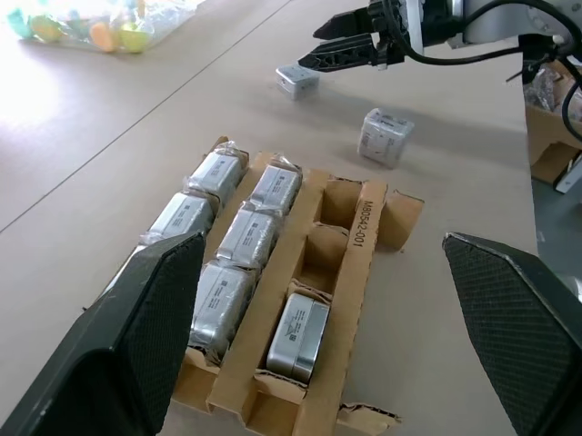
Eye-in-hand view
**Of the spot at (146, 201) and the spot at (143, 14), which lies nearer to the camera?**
The spot at (146, 201)

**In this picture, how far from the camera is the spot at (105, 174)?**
10.8 inches

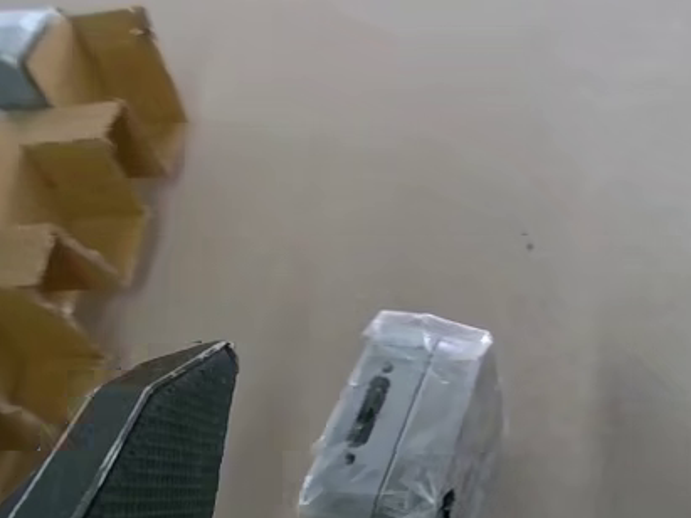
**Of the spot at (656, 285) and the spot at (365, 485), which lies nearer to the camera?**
The spot at (365, 485)

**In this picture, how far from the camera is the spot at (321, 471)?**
4.1 inches

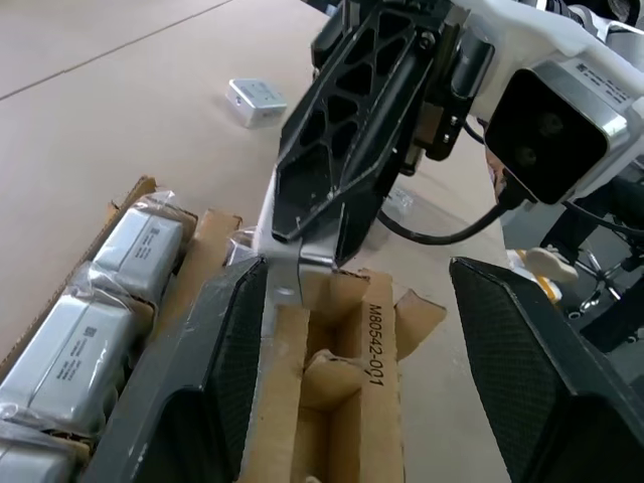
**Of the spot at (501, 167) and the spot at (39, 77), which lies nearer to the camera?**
The spot at (501, 167)

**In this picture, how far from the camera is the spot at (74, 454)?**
4.0 inches

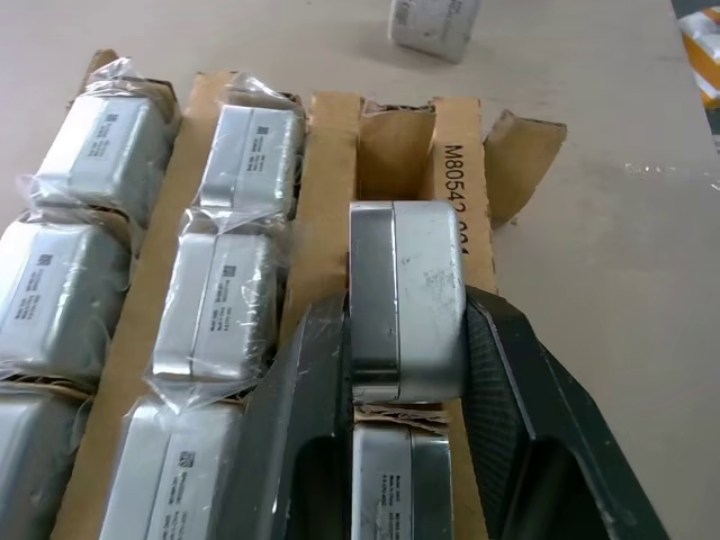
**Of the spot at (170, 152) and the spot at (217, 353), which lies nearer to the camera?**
The spot at (217, 353)

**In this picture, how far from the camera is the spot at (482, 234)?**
5.1 inches

